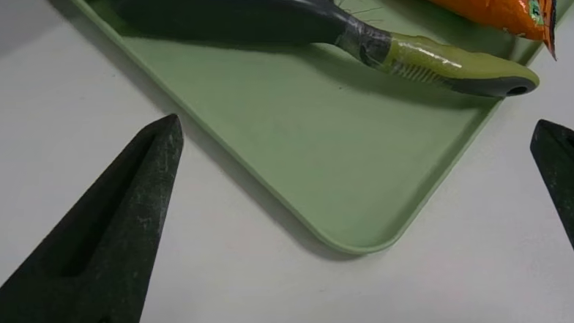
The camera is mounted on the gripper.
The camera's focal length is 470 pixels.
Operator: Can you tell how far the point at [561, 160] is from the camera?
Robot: approx. 0.102 metres
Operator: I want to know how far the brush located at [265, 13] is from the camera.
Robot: approx. 0.270 metres
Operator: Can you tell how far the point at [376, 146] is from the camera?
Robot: approx. 0.295 metres
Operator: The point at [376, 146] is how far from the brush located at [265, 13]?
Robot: approx. 0.105 metres
